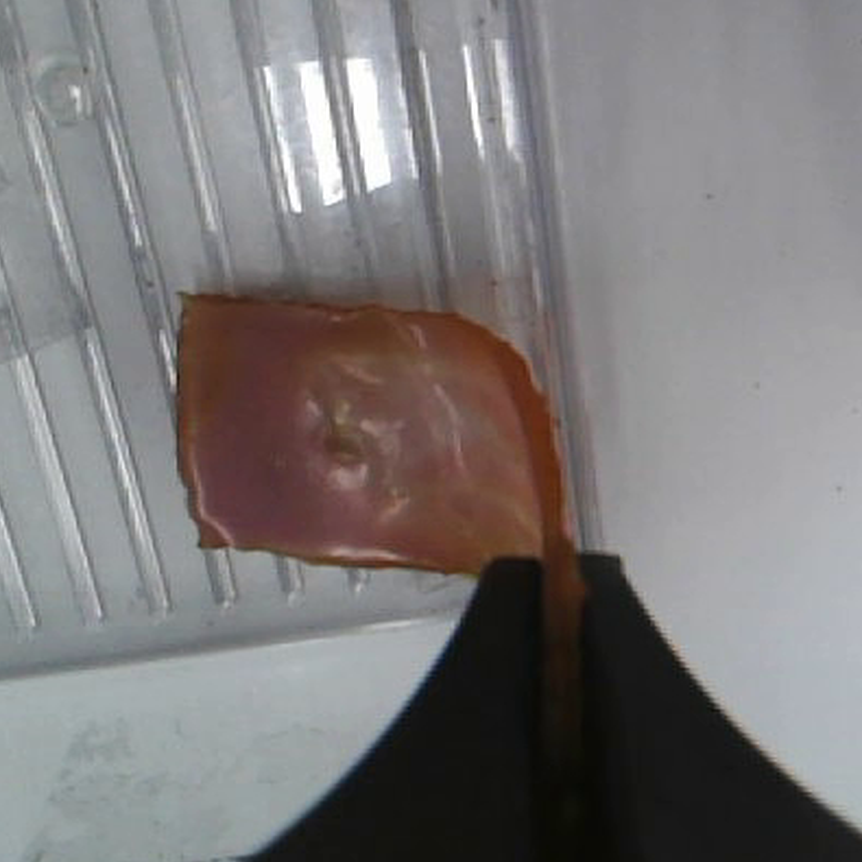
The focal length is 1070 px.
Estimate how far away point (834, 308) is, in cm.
17.2
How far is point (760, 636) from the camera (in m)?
0.189
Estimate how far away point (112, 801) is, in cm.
19.1
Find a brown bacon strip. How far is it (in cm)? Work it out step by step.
Pixel: (365, 459)
Opposite edges: (364, 565), (382, 308)
Apparent size = √((382 − 364)² + (565 − 308)²) = 258 px
Real size ≈ 4.0 cm
Distance from the camera = focal length × real size ÷ apparent size = 1070 × 4.0 ÷ 258 = 16.6 cm
